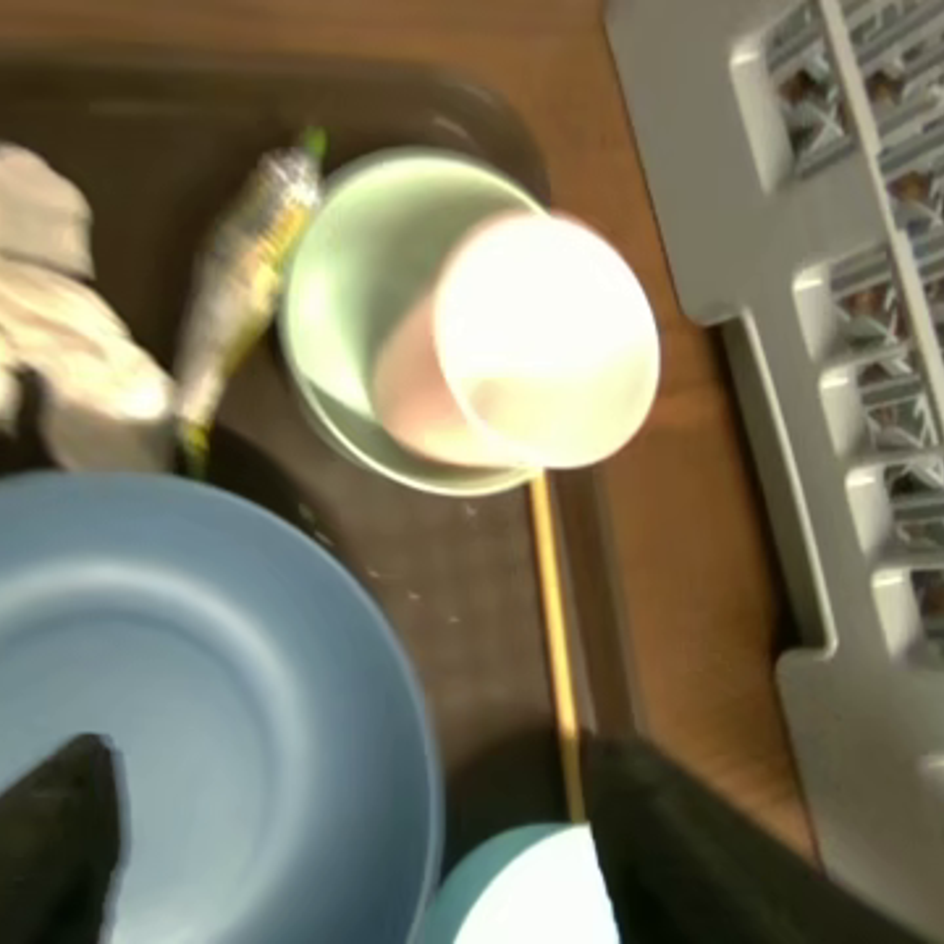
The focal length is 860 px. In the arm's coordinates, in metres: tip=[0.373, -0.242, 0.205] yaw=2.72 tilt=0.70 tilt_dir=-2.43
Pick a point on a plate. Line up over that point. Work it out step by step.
Plate: pixel (106, 604)
Going straight down, the gripper lands at: (138, 670)
Offset right in the image: about -0.012 m
Offset up in the image: about 0.022 m
Image right, in the arm's axes = (cos(yaw), sin(yaw)) = (cos(2.72), sin(2.72)) = (-0.912, 0.409)
Image up, in the arm's axes = (-sin(yaw), cos(yaw)) = (-0.409, -0.912)
Move = offset right * image right + offset up * image up = -0.012 * (-0.912, 0.409) + 0.022 * (-0.409, -0.912) = (0.002, -0.025) m
Target = tip + move = (0.373, -0.242) + (0.002, -0.025) = (0.375, -0.267) m
Length of the move = sqrt(0.002^2 + (-0.025)^2) = 0.025 m
Lined up already (within 0.02 m)? 0.025 >= 0.02, so no
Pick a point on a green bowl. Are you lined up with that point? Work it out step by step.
Green bowl: pixel (413, 195)
Going straight down, the gripper lands at: (138, 670)
Offset right in the image: about 0.085 m
Offset up in the image: about 0.169 m
Image right, in the arm's axes = (cos(yaw), sin(yaw)) = (cos(2.72), sin(2.72)) = (-0.912, 0.409)
Image up, in the arm's axes = (-sin(yaw), cos(yaw)) = (-0.409, -0.912)
Move = offset right * image right + offset up * image up = 0.085 * (-0.912, 0.409) + 0.169 * (-0.409, -0.912) = (-0.147, -0.119) m
Target = tip + move = (0.373, -0.242) + (-0.147, -0.119) = (0.226, -0.361) m
Length of the move = sqrt((-0.147)^2 + (-0.119)^2) = 0.189 m
Lined up (within 0.02 m)? 0.189 >= 0.02, so no
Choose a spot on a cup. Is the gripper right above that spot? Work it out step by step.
Cup: pixel (517, 365)
Going straight down, the gripper lands at: (138, 670)
Offset right in the image: about 0.111 m
Offset up in the image: about 0.101 m
Image right, in the arm's axes = (cos(yaw), sin(yaw)) = (cos(2.72), sin(2.72)) = (-0.912, 0.409)
Image up, in the arm's axes = (-sin(yaw), cos(yaw)) = (-0.409, -0.912)
Move = offset right * image right + offset up * image up = 0.111 * (-0.912, 0.409) + 0.101 * (-0.409, -0.912) = (-0.143, -0.047) m
Target = tip + move = (0.373, -0.242) + (-0.143, -0.047) = (0.230, -0.289) m
Length of the move = sqrt((-0.143)^2 + (-0.047)^2) = 0.151 m
Lined up (within 0.02 m)? 0.151 >= 0.02, so no
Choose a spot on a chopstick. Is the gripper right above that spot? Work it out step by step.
Chopstick: pixel (546, 554)
Going straight down, the gripper lands at: (138, 670)
Offset right in the image: about 0.154 m
Offset up in the image: about 0.044 m
Image right, in the arm's axes = (cos(yaw), sin(yaw)) = (cos(2.72), sin(2.72)) = (-0.912, 0.409)
Image up, in the arm's axes = (-sin(yaw), cos(yaw)) = (-0.409, -0.912)
Move = offset right * image right + offset up * image up = 0.154 * (-0.912, 0.409) + 0.044 * (-0.409, -0.912) = (-0.158, 0.023) m
Target = tip + move = (0.373, -0.242) + (-0.158, 0.023) = (0.215, -0.219) m
Length of the move = sqrt((-0.158)^2 + 0.023^2) = 0.160 m
Lined up (within 0.02 m)? 0.160 >= 0.02, so no
